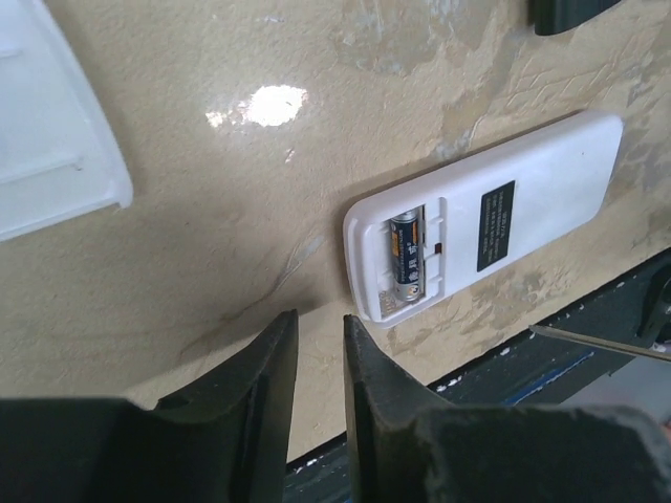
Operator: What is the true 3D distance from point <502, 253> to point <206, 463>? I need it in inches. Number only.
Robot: 5.9
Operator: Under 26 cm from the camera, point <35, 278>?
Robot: Yes.
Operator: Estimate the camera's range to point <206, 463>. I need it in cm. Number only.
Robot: 5.2
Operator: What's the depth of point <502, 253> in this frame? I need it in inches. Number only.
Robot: 6.7
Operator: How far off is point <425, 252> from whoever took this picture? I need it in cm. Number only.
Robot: 14.9
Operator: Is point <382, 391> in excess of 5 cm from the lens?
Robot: Yes.
